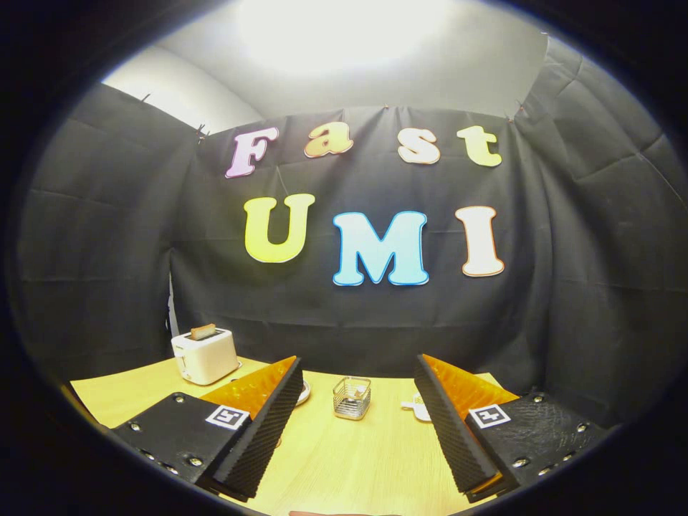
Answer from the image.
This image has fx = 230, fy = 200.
> In terms of distance from the camera, by what margin does point column 163, row 234 exceed point column 374, row 409 (cm)? Digits only.
52.5
> Could you work out the distance between point column 489, row 302 and point column 390, row 343 (cm)? Digits only.
39.1
> Please tell me the depth of point column 390, row 343 as seen from the camera. I need it in cm. Digits only.
75.2
